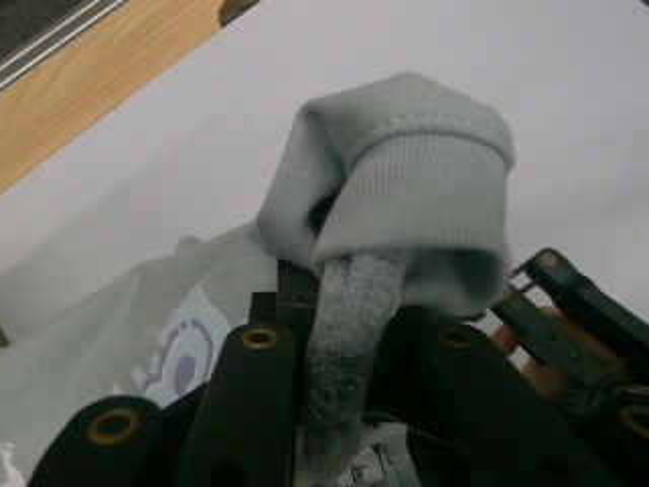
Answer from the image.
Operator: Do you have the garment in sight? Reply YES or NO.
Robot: YES
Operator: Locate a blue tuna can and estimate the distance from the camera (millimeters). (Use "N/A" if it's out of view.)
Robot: N/A
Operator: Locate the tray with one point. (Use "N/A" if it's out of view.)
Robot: N/A
